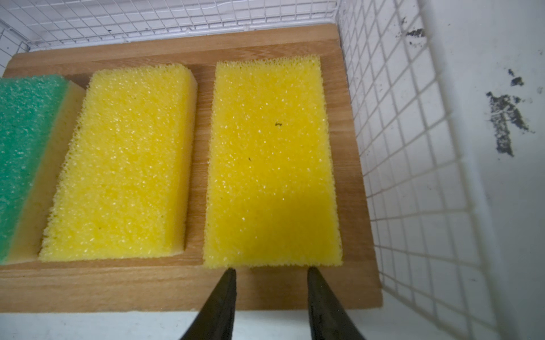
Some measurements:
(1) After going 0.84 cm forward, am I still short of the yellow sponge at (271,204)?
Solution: Yes.
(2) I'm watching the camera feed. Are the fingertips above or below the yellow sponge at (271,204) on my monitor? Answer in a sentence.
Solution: The fingertips appear below the yellow sponge at (271,204) in the photo.
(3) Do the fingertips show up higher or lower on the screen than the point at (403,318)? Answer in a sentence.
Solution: In the photo, the fingertips appear higher than the point at (403,318).
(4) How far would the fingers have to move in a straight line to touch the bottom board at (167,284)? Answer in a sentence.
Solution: The distance separating the bottom board from the fingertips is 6.4 cm.
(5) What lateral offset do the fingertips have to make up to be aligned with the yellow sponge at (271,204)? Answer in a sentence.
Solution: Centering the tool tip on the yellow sponge at (271,204) calls for a sideways translation of 0.1 cm to the right.
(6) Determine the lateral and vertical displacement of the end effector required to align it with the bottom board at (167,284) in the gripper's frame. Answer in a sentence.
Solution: The sideways and vertical offset from the gripper's axis to the bottom board at (167,284) is 6.0 cm to the left and 2.0 cm down.
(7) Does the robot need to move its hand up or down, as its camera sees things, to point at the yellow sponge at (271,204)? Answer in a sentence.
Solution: For the fingers to point right at the yellow sponge at (271,204), the wrist-cam view says move up.
